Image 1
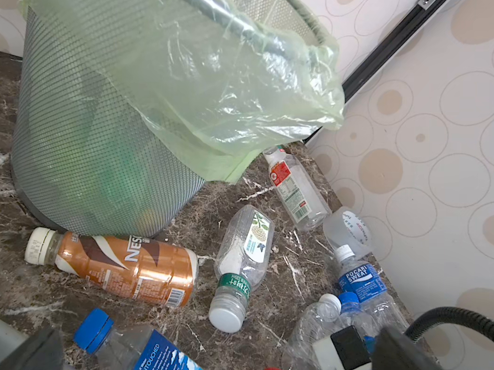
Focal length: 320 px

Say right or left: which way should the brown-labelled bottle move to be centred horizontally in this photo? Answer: right
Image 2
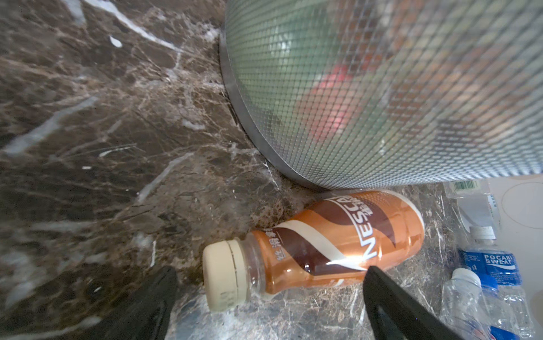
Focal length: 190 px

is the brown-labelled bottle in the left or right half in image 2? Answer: right
